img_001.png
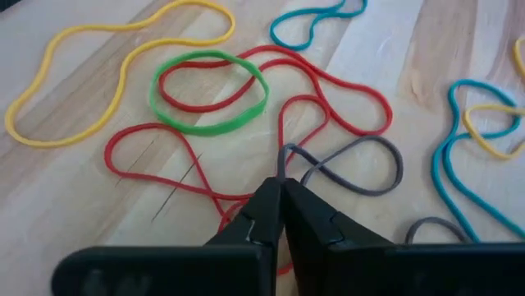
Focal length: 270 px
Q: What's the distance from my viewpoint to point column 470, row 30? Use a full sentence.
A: Point column 470, row 30 sits 20.1 cm from the camera.
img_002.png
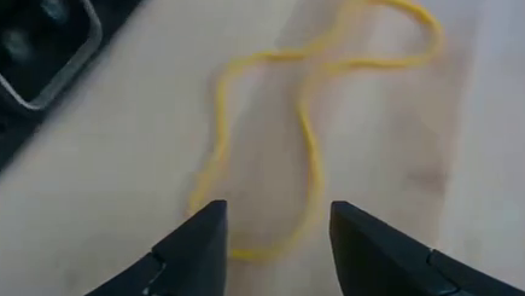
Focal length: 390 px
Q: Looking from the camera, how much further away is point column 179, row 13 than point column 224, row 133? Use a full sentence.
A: Point column 179, row 13 is more remote from the camera than point column 224, row 133 by 2.9 cm.
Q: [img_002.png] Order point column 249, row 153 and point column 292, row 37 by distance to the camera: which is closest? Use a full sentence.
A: Comparing point column 249, row 153 and point column 292, row 37, the smaller distance from the camera belongs to point column 249, row 153.
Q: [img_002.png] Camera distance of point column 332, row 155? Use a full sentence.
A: Looking through the camera, point column 332, row 155 is about 14.1 cm away.
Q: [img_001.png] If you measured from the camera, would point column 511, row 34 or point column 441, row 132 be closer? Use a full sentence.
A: Weighing point column 511, row 34 against point column 441, row 132 for camera distance, the nearer is point column 441, row 132.
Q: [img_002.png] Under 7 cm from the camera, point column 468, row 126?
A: no
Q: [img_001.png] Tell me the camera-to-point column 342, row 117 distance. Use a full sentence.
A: From where the picture was taken, point column 342, row 117 is about 14.8 cm away.
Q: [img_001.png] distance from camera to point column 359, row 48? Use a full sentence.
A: Point column 359, row 48 sits 17.7 cm from the camera.
